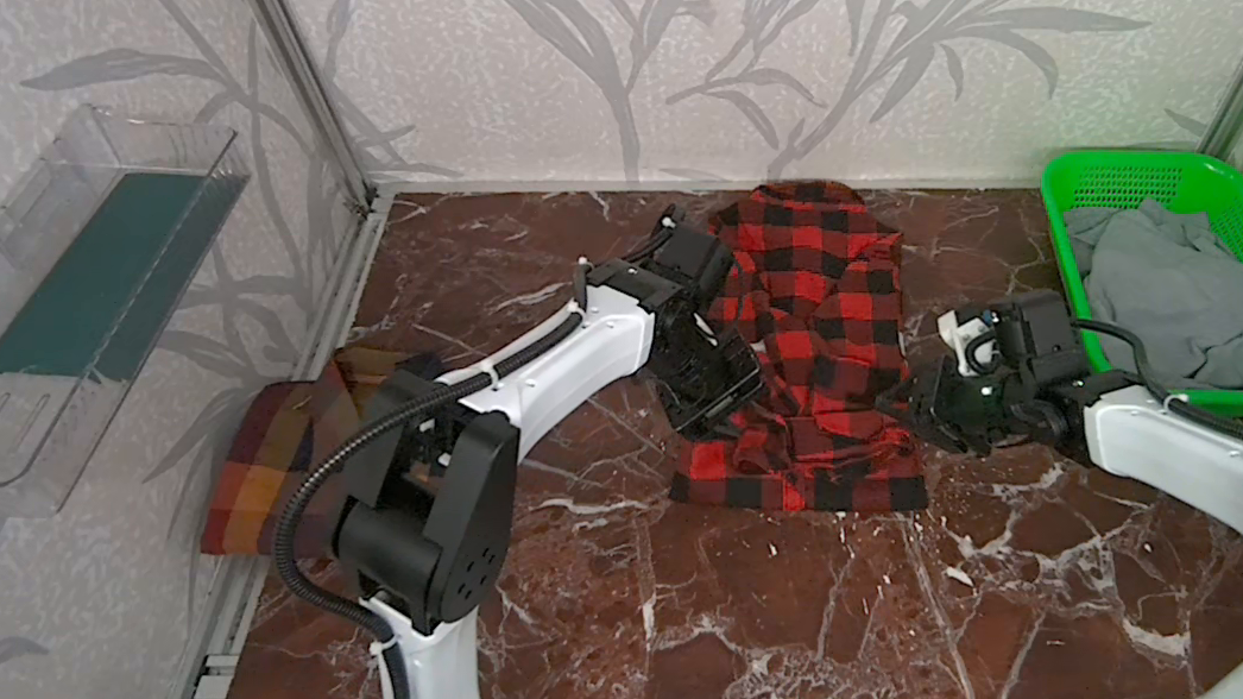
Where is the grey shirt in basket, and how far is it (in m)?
(1172, 294), 1.064 m
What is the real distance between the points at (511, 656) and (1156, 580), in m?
0.652
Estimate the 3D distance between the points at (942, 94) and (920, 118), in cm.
4.6
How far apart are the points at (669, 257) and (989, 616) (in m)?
0.482
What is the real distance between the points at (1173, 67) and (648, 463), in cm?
84.2
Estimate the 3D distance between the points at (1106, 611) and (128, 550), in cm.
94.8
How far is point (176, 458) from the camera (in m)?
0.896
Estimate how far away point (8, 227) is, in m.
0.688
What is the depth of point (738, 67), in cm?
113.9
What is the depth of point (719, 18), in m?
1.089
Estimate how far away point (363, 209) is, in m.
1.268
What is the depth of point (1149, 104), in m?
1.191
